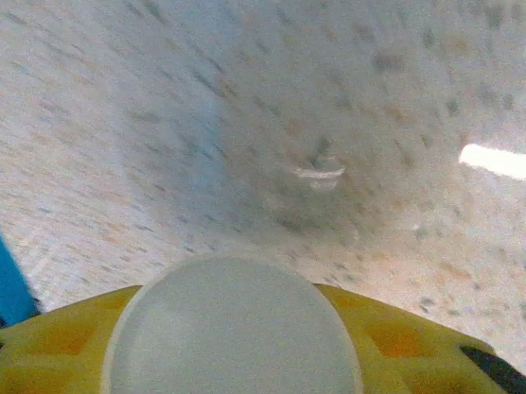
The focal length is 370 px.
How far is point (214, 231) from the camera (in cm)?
11.2
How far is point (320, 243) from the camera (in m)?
0.10
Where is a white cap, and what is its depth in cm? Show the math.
Position in the image: (176, 346)
Edges: (116, 325), (342, 325)
Span in the image = 342 - 116 = 226 px
Physical span: about 3.9 cm
Depth = focal length * physical span / span in the image = 370 * 3.9 / 226 = 6.4 cm
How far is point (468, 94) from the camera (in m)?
0.06
